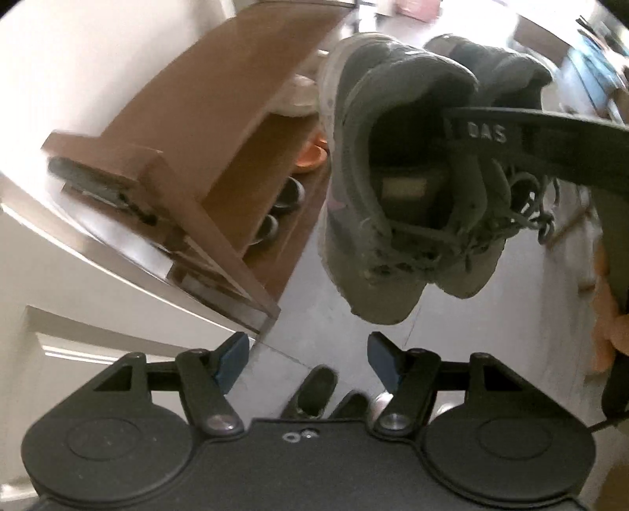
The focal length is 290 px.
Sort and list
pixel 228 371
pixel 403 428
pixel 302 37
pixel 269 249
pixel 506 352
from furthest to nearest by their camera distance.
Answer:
pixel 506 352, pixel 269 249, pixel 302 37, pixel 228 371, pixel 403 428

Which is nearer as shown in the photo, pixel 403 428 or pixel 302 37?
pixel 403 428

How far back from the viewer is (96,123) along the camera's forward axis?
398 mm

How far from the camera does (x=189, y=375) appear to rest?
0.258 feet

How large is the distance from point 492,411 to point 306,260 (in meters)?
0.89

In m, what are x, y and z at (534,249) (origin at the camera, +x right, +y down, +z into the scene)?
(0.902, -0.072, 0.947)

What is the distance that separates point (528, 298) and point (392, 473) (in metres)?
1.16

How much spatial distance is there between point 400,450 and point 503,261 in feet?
3.68

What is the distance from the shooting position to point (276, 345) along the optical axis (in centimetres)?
85.8

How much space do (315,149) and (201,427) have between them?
74.4cm

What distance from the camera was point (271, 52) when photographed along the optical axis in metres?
0.38

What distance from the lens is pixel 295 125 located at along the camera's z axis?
568 millimetres

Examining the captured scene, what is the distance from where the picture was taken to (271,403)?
0.80 m

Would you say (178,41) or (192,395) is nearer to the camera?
(192,395)

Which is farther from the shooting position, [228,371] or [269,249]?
[269,249]

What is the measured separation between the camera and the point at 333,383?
805 millimetres

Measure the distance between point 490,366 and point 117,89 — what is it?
66.8cm

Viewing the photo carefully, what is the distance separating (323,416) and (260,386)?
0.21 m

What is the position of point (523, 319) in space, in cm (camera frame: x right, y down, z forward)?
(77.0, 19.3, 86.2)

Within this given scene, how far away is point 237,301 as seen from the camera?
87.8cm

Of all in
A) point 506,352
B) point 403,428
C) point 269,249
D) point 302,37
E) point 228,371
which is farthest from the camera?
point 506,352

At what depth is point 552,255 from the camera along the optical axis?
0.94 m

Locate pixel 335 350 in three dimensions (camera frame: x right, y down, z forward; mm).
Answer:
(67, 251, 855)
